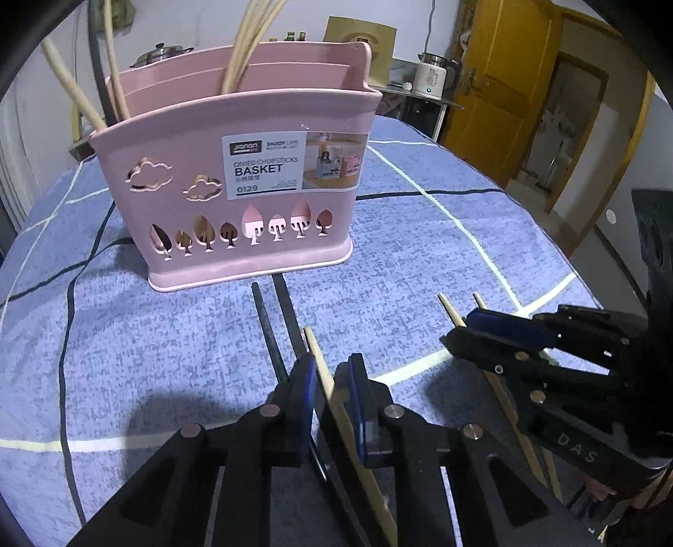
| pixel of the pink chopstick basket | x=252, y=177 |
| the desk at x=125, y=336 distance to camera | 0.12 metres |
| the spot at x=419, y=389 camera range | 0.12 metres |
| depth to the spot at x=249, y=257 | 0.15 metres |
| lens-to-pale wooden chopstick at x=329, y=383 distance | 0.12 metres |
